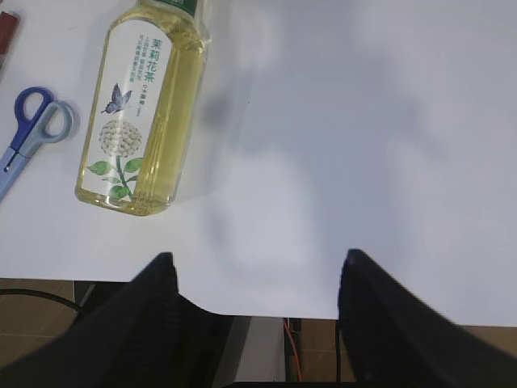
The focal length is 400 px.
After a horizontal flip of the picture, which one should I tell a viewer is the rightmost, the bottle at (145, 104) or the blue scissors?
the blue scissors
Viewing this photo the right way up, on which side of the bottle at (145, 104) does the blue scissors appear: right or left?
left
